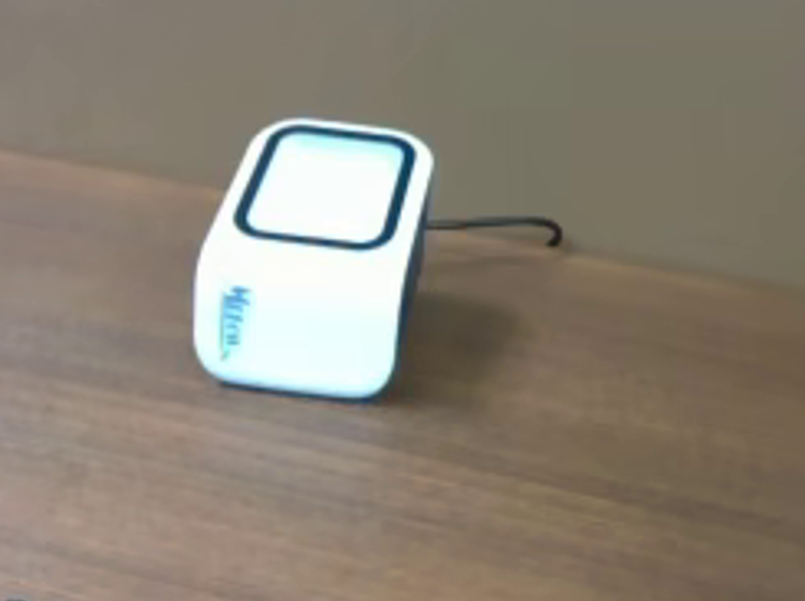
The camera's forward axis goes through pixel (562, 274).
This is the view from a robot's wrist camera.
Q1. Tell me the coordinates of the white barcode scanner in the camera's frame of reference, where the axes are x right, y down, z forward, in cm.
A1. -10.3, -0.6, 45.7

